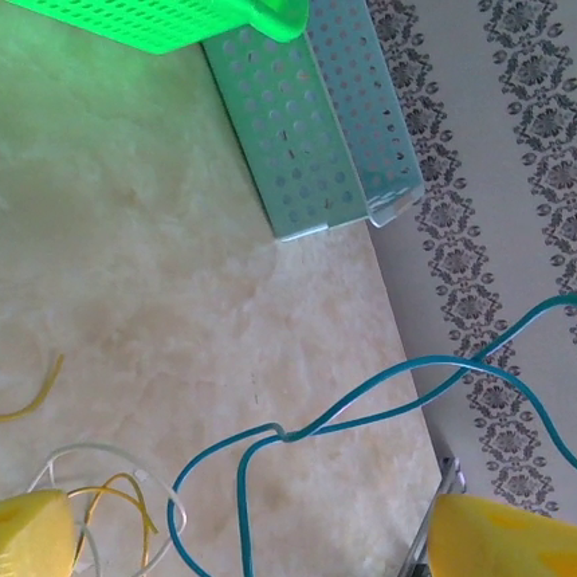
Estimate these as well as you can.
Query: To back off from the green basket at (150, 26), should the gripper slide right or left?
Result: right
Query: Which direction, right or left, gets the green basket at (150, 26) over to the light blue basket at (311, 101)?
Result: right
